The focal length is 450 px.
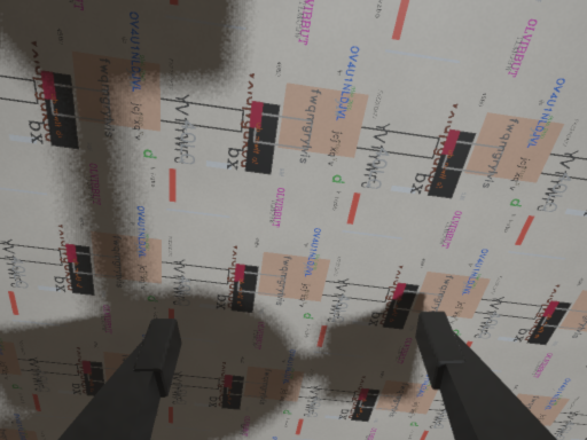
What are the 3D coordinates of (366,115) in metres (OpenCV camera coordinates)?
(0.019, -0.027, 0.118)

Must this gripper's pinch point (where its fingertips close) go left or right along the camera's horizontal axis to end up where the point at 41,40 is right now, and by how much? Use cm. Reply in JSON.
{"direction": "left", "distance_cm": 6.2}

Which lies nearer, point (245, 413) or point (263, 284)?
point (263, 284)

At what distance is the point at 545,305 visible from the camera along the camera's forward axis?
0.498 ft

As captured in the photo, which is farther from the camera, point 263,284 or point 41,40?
point 263,284

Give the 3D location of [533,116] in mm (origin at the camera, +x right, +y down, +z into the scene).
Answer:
(62, -27, 118)

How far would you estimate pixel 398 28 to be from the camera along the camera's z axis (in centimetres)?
10.7

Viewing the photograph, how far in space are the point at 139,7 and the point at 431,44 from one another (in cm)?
6.9

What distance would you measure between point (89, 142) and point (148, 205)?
0.076 ft

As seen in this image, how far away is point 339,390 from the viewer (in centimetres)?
17.5

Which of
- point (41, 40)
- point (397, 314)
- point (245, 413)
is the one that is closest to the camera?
point (41, 40)

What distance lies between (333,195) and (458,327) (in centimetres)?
6.9

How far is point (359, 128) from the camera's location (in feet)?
0.393

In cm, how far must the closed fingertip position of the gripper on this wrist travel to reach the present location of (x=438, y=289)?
4.8

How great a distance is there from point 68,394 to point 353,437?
116 mm

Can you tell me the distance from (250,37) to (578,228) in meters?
0.110

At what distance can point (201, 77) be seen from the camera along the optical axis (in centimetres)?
11.3

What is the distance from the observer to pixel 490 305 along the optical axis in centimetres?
15.2

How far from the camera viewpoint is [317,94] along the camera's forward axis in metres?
0.115

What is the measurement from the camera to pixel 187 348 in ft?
0.535

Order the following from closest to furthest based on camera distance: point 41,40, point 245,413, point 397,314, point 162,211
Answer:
point 41,40 → point 162,211 → point 397,314 → point 245,413

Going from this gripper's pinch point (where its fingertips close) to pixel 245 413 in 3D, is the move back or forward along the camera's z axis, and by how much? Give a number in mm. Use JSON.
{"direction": "forward", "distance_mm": 41}

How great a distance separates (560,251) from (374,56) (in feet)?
0.280

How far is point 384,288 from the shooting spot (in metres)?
0.148

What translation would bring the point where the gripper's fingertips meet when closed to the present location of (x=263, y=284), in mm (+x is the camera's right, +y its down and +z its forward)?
(-11, -13, 6)

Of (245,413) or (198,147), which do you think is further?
(245,413)

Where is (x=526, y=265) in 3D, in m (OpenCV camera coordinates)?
(0.073, 0.014, 0.143)
